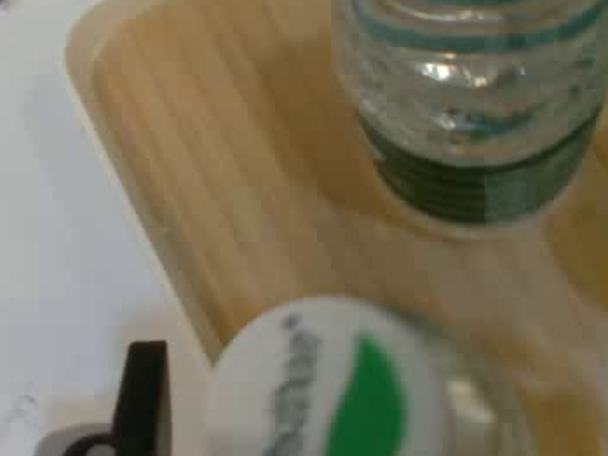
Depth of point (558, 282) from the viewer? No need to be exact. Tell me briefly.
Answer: I'd say 32 centimetres.
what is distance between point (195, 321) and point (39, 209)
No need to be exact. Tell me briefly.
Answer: Estimated: 7 centimetres.
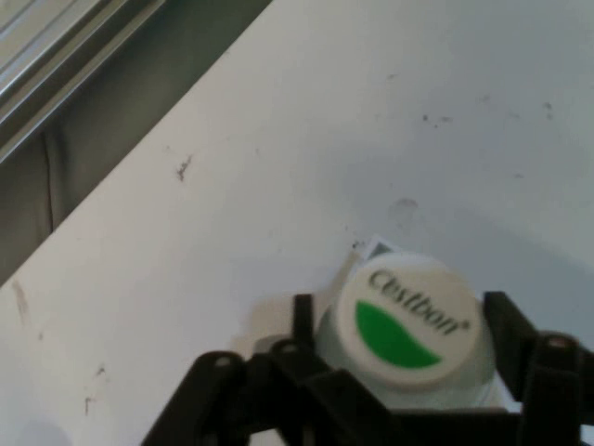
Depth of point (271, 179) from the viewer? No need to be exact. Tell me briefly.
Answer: I'd say 35 centimetres.
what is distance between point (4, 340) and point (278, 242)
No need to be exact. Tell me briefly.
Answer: Estimated: 17 centimetres.
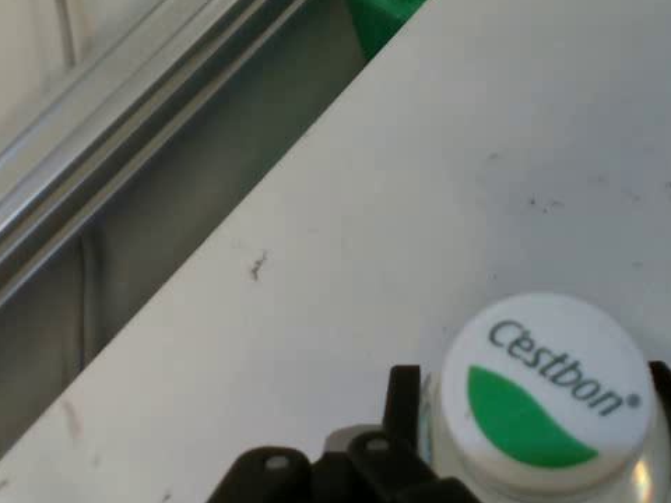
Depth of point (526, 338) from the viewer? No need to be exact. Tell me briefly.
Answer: I'd say 16 centimetres.
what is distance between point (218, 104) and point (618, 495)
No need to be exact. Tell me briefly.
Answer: Estimated: 59 centimetres.
